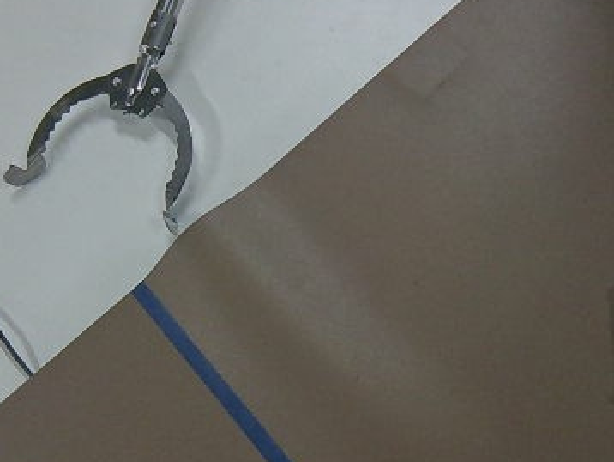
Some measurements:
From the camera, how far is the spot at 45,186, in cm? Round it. 65 cm
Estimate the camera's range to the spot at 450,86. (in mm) 482 mm
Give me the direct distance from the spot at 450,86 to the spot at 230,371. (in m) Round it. 0.21 m
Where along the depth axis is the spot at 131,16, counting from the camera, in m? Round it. 0.70 m
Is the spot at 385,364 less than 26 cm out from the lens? no
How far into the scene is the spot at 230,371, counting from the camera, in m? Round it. 0.45 m
